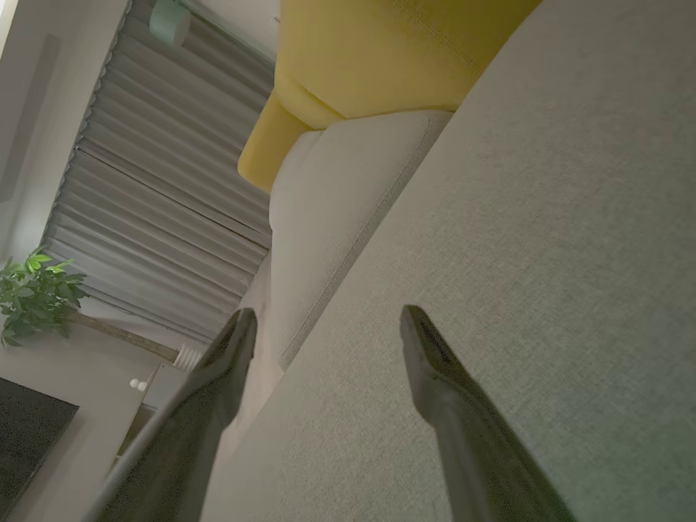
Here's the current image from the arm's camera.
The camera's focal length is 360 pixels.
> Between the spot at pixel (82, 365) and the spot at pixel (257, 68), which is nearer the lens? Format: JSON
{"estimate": "spot at pixel (82, 365)"}
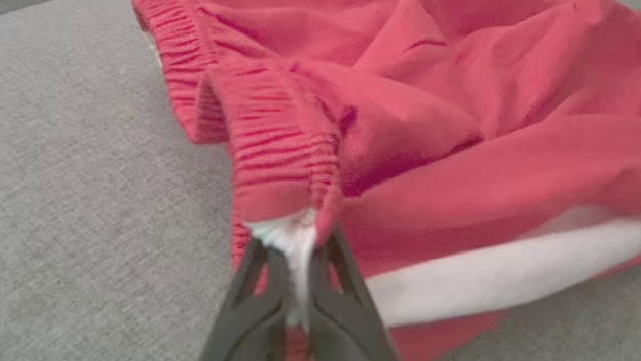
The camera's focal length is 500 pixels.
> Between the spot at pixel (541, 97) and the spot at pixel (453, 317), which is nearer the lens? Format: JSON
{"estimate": "spot at pixel (453, 317)"}
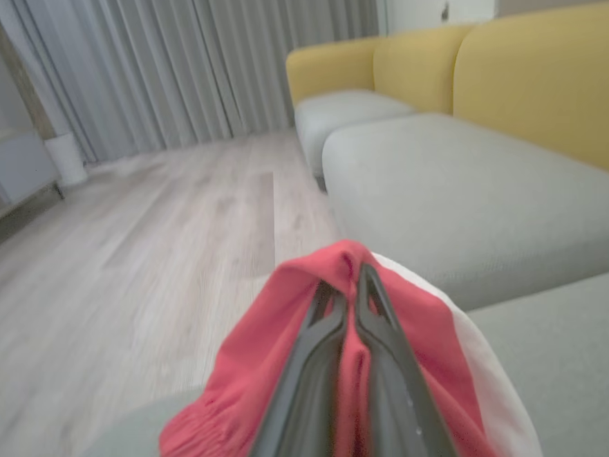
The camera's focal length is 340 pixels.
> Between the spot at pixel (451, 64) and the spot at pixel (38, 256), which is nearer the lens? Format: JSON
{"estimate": "spot at pixel (451, 64)"}
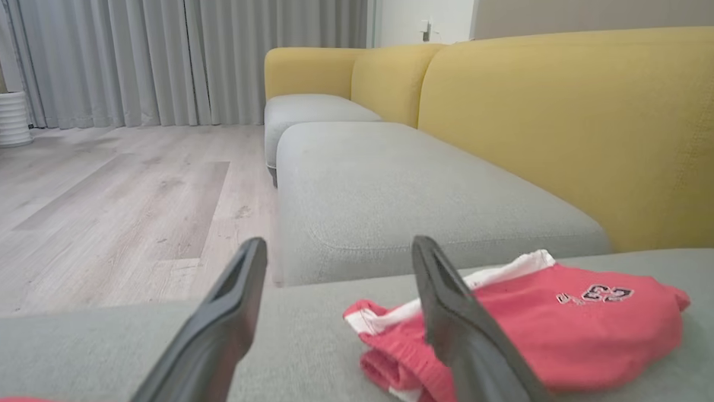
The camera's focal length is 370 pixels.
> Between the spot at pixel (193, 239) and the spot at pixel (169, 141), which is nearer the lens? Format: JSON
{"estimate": "spot at pixel (193, 239)"}
